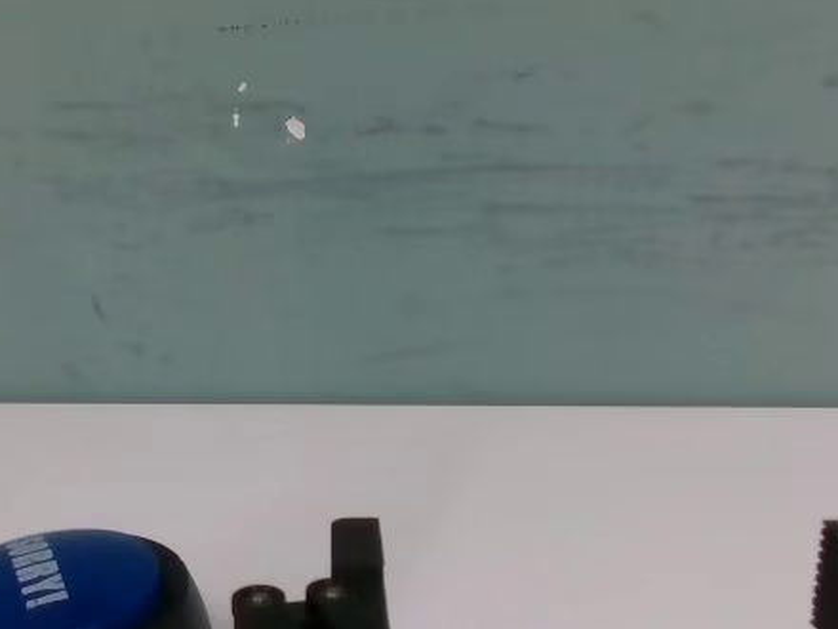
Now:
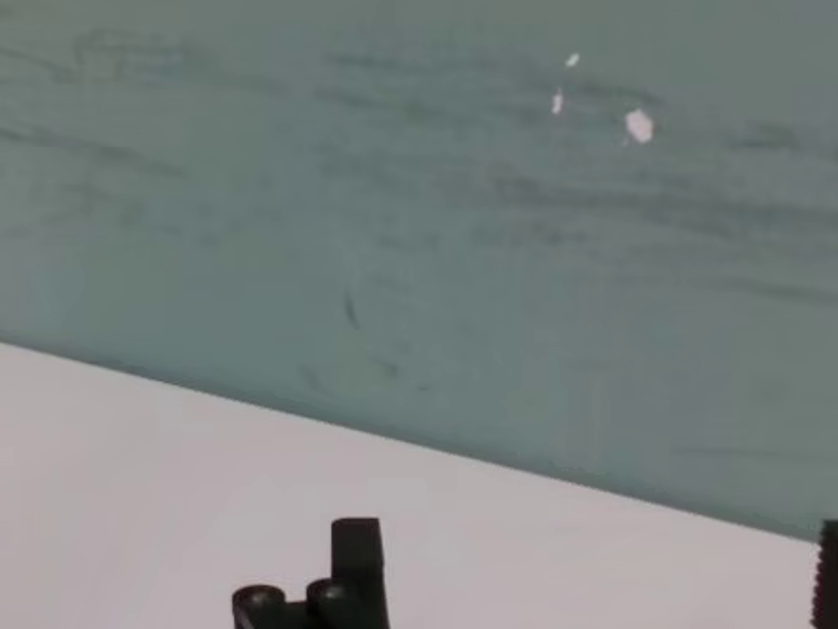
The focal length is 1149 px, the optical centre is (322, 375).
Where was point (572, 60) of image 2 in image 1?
[241, 86]
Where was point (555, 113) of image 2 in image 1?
[235, 127]
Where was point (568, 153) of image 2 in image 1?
[248, 156]
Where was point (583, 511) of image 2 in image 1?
[302, 419]
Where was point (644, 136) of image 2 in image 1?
[300, 135]
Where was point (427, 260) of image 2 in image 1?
[154, 254]
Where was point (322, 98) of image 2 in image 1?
[51, 138]
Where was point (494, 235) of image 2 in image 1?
[203, 226]
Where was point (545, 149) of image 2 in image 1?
[231, 155]
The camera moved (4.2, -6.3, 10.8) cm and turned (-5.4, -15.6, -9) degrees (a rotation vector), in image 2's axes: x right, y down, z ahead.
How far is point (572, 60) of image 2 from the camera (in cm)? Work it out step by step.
Match in image 1: (241, 86)
Lens distortion: small
Without the rotation = (241, 86) rotated by (5.4, 15.6, 9) degrees = (617, -25)
Parallax in y = -25 - 60 = -85 px
Pixels from centre = -25 - 375 = -400 px
Depth = (focal length * move down - pixels from centre * move ahead) / parallax = (1149 * (-6.3) - (-400) * 10.8) / (-85) = (-7238.7 - (-4320)) / (-85) = -2918.7 / (-85) = 34.3 cm
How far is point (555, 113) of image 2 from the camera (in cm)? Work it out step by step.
Match in image 1: (235, 127)
Lens distortion: small
Without the rotation = (235, 127) rotated by (5.4, 15.6, 9) degrees = (603, 18)
Parallax in y = 18 - 113 = -95 px
Pixels from centre = 18 - 375 = -357 px
Depth = (focal length * move down - pixels from centre * move ahead) / parallax = (1149 * (-6.3) - (-357) * 10.8) / (-95) = (-7238.7 - (-3855.6)) / (-95) = -3383.1 / (-95) = 35.6 cm
